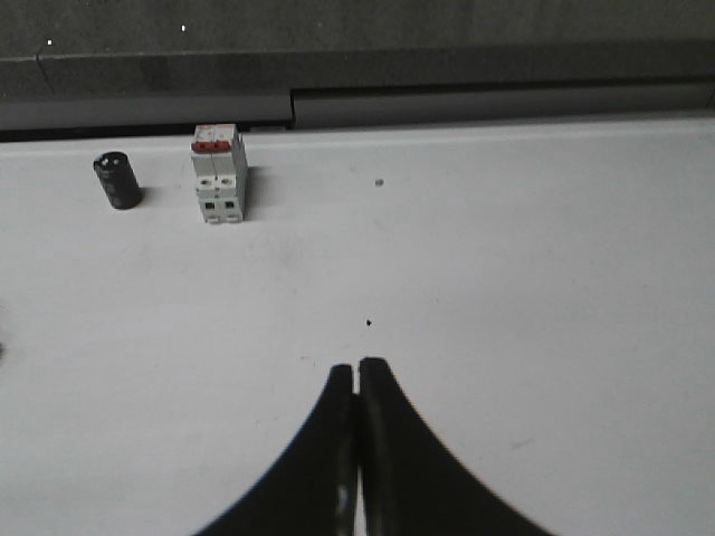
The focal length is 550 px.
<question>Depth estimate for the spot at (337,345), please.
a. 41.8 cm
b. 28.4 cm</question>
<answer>a.</answer>
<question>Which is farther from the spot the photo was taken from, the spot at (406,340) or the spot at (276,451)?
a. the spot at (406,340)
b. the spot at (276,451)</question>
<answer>a.</answer>
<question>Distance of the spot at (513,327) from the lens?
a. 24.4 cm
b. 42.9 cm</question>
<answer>b.</answer>
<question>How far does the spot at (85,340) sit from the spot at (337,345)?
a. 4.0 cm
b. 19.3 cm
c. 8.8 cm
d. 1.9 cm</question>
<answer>b.</answer>
